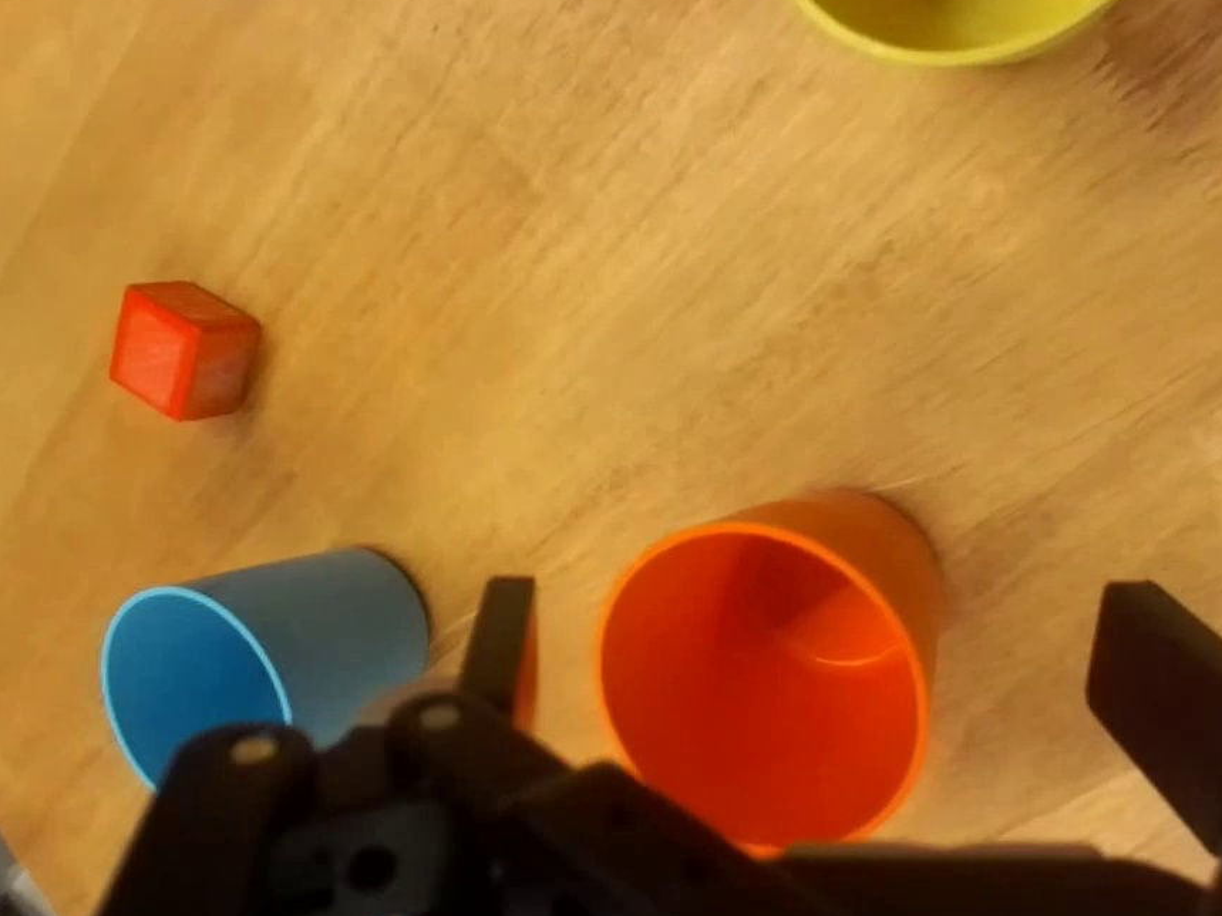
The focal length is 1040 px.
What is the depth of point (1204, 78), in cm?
23.6
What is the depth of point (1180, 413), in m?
0.254
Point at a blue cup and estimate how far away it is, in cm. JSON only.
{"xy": [279, 642], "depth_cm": 29.8}
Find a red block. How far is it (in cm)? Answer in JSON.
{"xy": [185, 350], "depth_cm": 35.1}
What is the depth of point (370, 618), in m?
0.339
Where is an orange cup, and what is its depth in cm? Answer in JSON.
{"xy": [773, 613], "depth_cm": 30.9}
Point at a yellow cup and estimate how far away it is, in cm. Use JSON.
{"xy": [936, 23], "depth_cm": 25.3}
